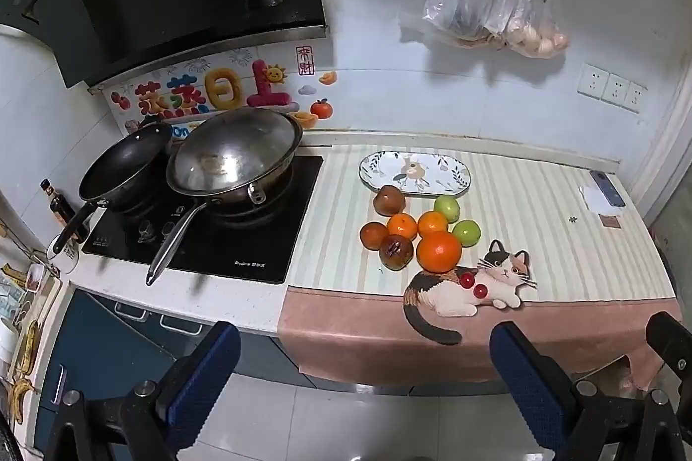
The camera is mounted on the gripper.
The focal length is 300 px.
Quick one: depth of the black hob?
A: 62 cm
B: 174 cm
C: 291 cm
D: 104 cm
A
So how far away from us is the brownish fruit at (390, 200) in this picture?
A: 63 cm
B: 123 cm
A
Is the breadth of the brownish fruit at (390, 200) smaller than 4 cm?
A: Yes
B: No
B
